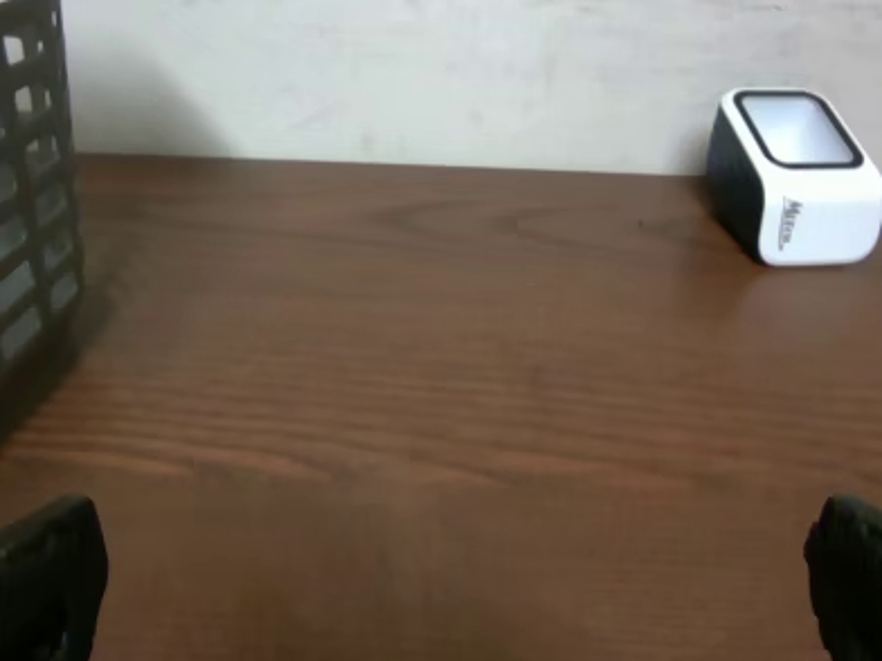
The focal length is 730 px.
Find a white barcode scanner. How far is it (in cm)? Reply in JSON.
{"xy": [793, 176], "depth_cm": 46.7}
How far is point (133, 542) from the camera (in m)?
0.28
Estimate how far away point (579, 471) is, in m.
0.33
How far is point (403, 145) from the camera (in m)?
0.61
